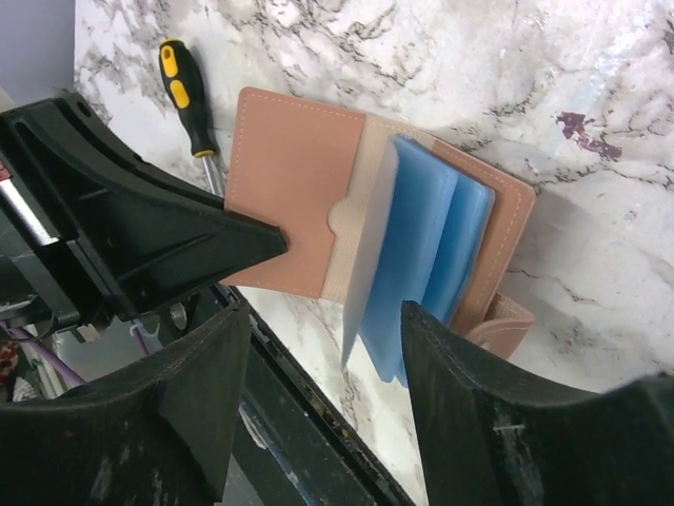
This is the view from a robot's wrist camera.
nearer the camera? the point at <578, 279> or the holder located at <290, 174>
the point at <578, 279>
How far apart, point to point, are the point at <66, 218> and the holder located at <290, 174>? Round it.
10cm
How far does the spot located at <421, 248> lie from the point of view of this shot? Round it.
15cm
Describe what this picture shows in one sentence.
Black gripper fingers reach over a marble-patterned surface where an open tan card holder with blue inner sleeves lies near a black and yellow screwdriver.
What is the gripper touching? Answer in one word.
Wallet
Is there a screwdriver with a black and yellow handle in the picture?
Yes, a screwdriver with a black and yellow handle is lying on the surface.
